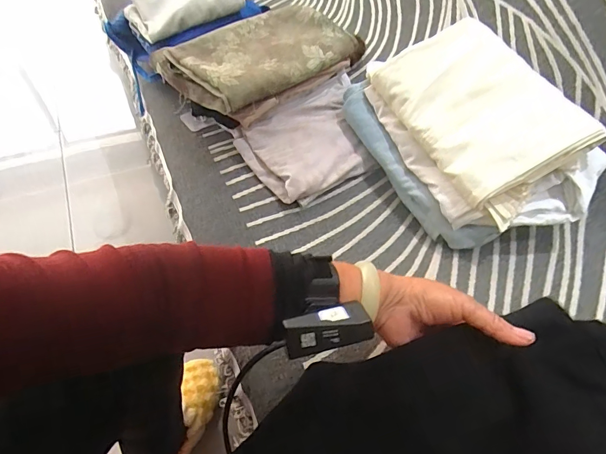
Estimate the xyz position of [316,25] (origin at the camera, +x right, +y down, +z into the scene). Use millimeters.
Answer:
(23, -344, 711)

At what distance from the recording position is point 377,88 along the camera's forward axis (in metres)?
0.60

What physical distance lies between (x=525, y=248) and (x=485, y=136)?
17.0 cm

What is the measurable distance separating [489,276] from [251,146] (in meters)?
0.38

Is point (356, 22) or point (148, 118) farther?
point (356, 22)

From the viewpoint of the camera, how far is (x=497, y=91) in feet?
1.77

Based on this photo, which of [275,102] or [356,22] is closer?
[275,102]

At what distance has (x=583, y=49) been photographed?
0.63 m

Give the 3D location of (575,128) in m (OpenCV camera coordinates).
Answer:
(0.320, -0.116, 0.491)

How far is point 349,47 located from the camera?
27.35 inches

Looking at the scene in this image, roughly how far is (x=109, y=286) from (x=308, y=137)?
42.3 cm

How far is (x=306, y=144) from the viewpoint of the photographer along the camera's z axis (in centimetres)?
62.6

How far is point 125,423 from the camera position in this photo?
0.45 m

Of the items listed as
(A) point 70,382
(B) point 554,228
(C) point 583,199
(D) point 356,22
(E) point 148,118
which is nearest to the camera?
(A) point 70,382

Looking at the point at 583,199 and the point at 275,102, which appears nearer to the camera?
the point at 583,199

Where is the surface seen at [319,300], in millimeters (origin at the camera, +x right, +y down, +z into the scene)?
(14, 63, 347)

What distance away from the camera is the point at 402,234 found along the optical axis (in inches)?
22.90

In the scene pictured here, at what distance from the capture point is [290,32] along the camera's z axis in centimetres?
71.4

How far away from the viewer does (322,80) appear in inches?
27.21

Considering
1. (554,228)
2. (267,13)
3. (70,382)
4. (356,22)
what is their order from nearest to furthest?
(70,382), (554,228), (267,13), (356,22)

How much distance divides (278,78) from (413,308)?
0.41 m

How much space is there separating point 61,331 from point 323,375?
9.58 inches

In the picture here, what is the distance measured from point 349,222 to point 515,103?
0.844 feet
